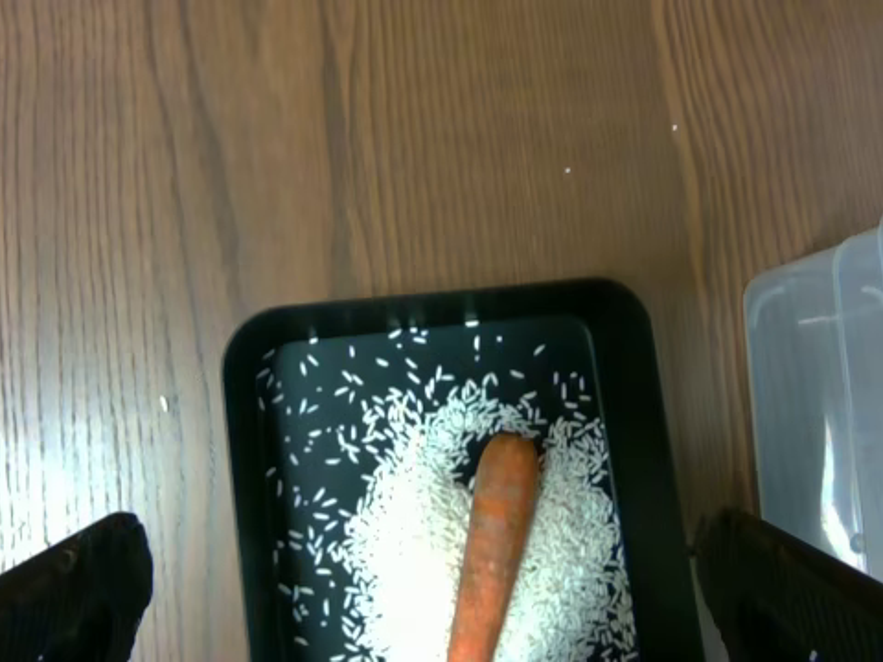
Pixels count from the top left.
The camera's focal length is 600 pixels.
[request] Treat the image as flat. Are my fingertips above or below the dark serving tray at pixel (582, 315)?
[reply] below
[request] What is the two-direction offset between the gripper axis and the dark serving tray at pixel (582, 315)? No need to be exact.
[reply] right: 82 millimeters, then down: 52 millimeters
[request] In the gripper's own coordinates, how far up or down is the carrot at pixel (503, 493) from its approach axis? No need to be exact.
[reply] down: 105 millimeters
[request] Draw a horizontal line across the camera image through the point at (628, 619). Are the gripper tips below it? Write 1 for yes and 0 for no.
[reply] 0
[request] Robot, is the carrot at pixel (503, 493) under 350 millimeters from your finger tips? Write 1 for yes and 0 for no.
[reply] 1
